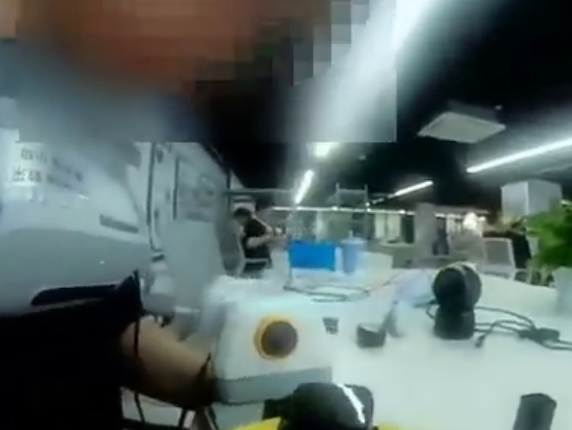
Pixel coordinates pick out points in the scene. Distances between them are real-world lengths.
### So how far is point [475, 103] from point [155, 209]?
around 3.63 metres

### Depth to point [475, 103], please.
around 3.13 metres

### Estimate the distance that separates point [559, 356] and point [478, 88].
around 3.38 metres

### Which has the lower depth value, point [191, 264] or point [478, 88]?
point [191, 264]

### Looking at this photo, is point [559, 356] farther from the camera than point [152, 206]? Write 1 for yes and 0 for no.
0

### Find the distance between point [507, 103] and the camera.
around 2.87 metres

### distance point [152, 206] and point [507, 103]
around 3.90 metres

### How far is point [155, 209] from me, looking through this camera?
around 2.92 metres

